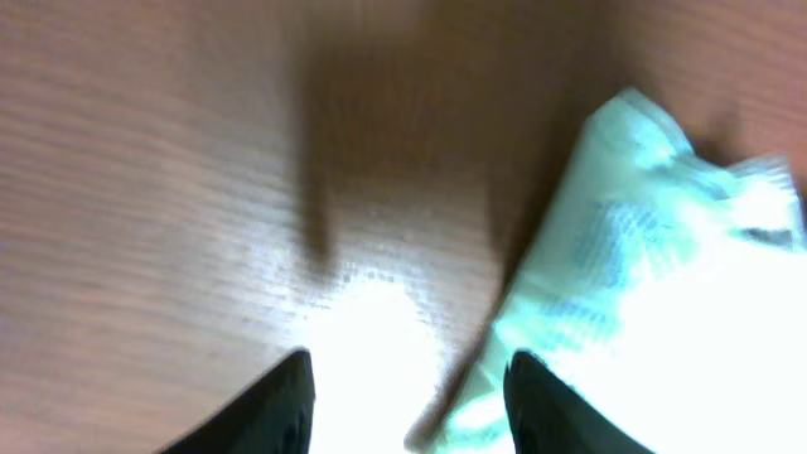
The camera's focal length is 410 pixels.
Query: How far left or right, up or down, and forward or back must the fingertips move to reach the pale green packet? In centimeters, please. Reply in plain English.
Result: Head 6.2 centimetres right, 3.1 centimetres up and 2.1 centimetres forward.
